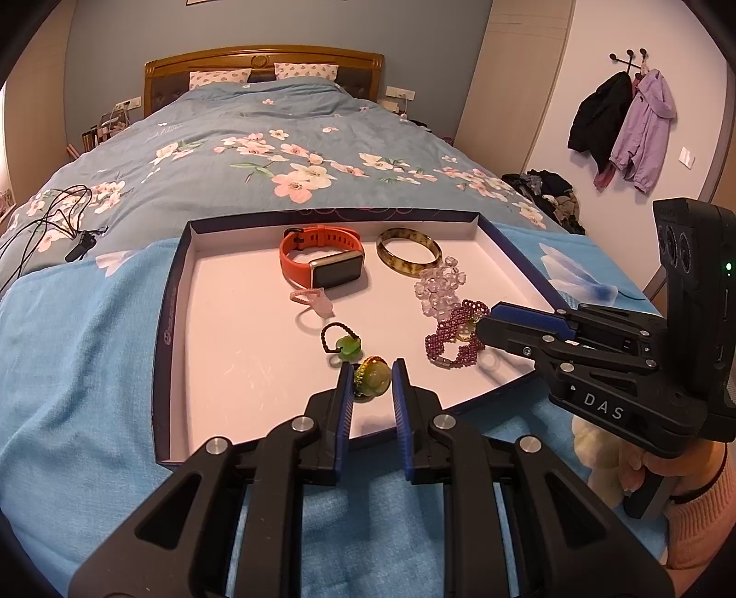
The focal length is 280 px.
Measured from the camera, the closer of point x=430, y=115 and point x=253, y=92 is point x=253, y=92.
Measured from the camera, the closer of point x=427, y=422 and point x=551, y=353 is point x=427, y=422.
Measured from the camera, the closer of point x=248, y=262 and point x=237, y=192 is point x=248, y=262.
